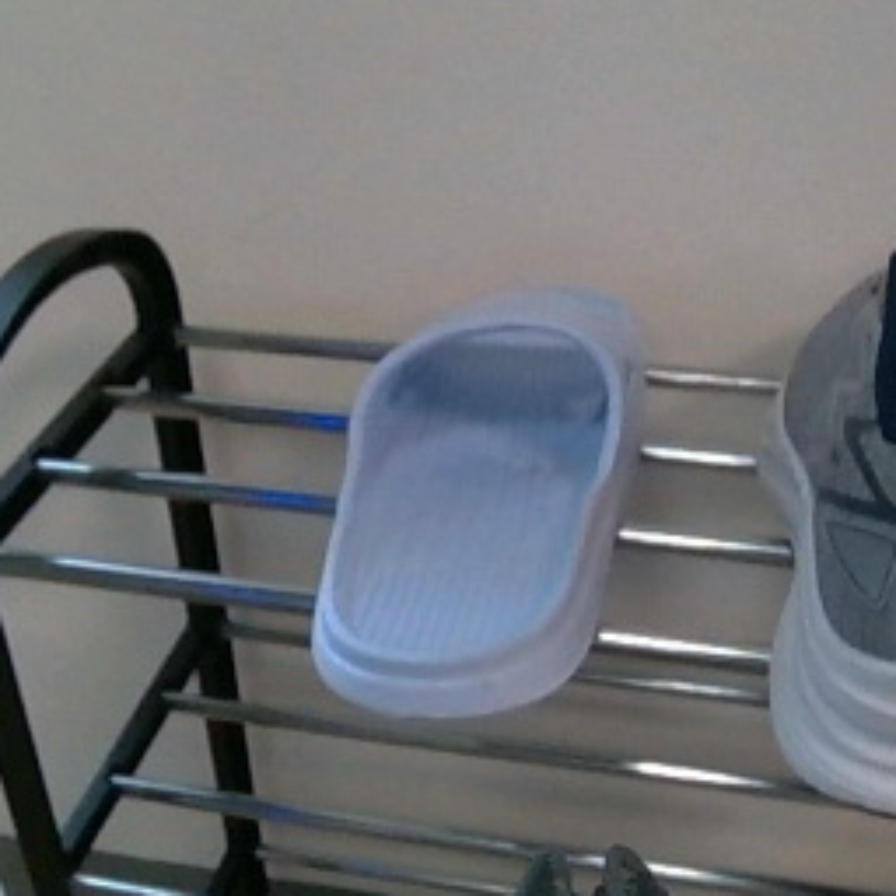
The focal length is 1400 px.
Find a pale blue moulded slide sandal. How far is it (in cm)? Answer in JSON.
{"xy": [498, 425], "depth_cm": 49.7}
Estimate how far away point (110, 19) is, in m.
0.554
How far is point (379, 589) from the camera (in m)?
0.415
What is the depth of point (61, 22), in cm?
55.9
